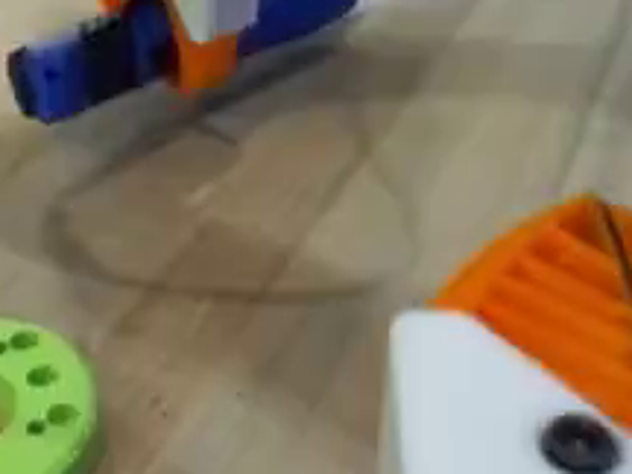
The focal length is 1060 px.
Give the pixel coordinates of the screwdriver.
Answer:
(267,13)

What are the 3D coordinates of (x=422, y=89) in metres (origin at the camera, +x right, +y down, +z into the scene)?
(0.056, -0.077, 0.548)

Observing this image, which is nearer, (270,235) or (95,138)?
(270,235)

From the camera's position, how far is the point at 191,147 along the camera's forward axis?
50.1 cm

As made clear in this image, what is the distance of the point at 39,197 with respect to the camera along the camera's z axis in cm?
46.9

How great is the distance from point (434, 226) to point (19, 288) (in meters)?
0.173

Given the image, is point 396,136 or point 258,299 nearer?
point 258,299

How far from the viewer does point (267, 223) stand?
458 mm

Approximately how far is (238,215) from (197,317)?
65 mm

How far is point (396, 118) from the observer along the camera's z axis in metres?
0.524

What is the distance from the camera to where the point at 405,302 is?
0.420 metres

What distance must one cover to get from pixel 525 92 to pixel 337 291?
0.184 m

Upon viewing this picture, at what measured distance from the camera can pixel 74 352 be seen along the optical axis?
1.210ft

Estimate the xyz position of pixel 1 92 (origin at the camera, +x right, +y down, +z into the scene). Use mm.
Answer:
(-158, -73, 539)

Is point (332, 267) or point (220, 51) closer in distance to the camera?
point (332, 267)

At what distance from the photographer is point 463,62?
56.7 centimetres

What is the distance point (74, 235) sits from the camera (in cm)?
44.9
